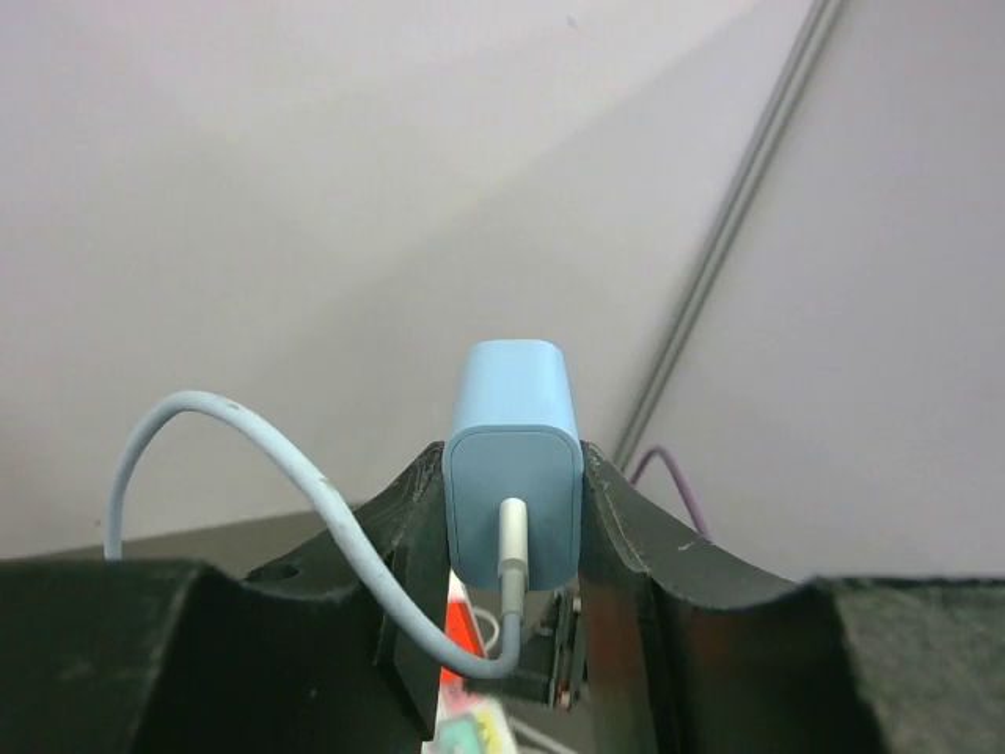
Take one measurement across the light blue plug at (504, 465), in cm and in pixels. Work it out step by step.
Real span ≈ 2.8 cm
Endpoints: (443, 465), (583, 465)
Span in pixels = 583 − 443 = 140 px
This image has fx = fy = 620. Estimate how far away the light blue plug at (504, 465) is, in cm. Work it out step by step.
Depth = focal length × real span / span in pixels = 620 × 2.8 / 140 = 12.4 cm
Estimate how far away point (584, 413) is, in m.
1.109
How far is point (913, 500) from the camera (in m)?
0.767
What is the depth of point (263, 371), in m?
0.742
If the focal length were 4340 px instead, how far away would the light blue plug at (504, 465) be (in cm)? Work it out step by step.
Depth = focal length × real span / span in pixels = 4340 × 2.8 / 140 = 86.8 cm
